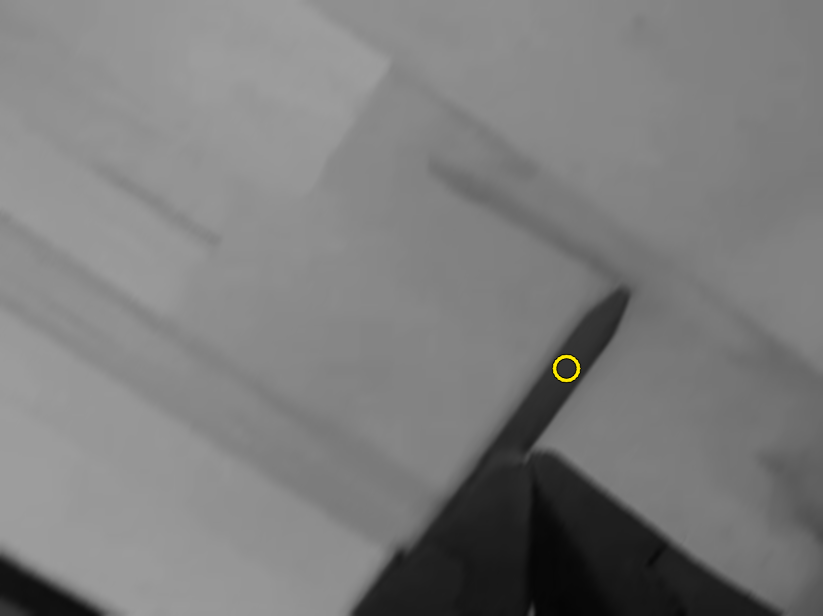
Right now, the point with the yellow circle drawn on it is 9.9 centimeters from the gripper tips.
